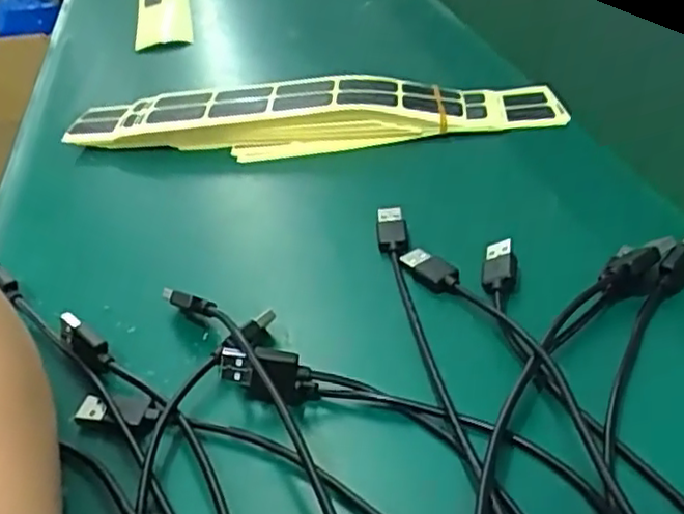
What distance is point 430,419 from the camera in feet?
0.835

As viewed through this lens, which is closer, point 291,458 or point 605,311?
point 291,458

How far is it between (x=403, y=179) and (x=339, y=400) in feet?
0.682

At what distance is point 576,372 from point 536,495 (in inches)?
2.48

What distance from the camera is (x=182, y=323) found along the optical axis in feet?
1.044

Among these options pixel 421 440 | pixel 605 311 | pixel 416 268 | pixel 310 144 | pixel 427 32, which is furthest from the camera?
pixel 427 32

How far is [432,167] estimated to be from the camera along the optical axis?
0.433 meters

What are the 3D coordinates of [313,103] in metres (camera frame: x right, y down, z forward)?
(-0.017, -0.094, 0.432)

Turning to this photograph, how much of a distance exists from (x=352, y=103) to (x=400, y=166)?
48 mm

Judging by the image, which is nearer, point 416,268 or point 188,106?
point 416,268

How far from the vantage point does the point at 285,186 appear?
406 millimetres

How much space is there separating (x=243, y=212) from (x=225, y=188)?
0.019m

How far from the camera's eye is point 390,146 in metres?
0.429

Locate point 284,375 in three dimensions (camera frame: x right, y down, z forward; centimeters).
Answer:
(-2.1, 4.4, 26.4)

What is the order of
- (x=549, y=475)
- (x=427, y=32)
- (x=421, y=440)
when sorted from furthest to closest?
(x=427, y=32) > (x=421, y=440) > (x=549, y=475)

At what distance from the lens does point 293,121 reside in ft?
1.380

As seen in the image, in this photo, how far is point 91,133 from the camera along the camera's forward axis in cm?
44.6

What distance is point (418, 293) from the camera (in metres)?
0.319

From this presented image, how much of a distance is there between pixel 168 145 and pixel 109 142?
3.9cm

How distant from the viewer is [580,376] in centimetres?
27.8

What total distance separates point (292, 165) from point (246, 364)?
0.606 ft

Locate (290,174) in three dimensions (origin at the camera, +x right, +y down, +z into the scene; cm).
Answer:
(-3.0, -4.7, 40.8)

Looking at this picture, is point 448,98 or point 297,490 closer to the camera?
point 297,490
